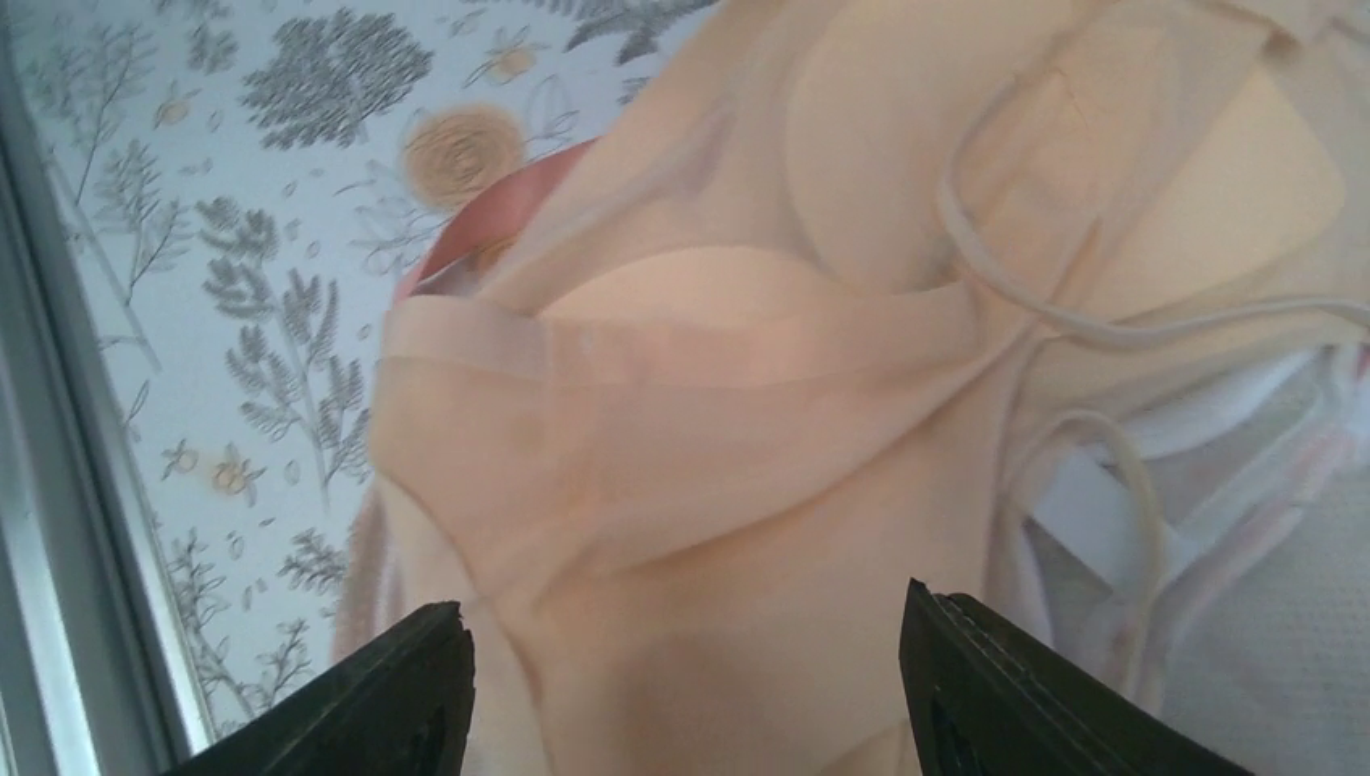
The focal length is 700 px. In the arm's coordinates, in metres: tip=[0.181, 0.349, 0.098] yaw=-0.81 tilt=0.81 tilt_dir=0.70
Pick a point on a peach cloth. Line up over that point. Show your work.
Peach cloth: at (710, 534)
Where the gripper would land: (688, 648)
Offset right in the picture: about 0.004 m
Offset up in the picture: about 0.025 m
Picture right, in the arm's axes = (cos(yaw), sin(yaw)) = (cos(-0.81), sin(-0.81)) = (0.689, -0.724)
Picture up, in the arm's axes = (-sin(yaw), cos(yaw)) = (0.724, 0.689)
Move = offset right * picture right + offset up * picture up = 0.004 * (0.689, -0.724) + 0.025 * (0.724, 0.689) = (0.021, 0.014) m
Target = tip + move = (0.181, 0.349) + (0.021, 0.014) = (0.202, 0.363) m
Distance to move = sqrt(0.021^2 + 0.014^2) = 0.025 m
Lined up before the move (within 0.02 m)? 0.025 >= 0.02, so no
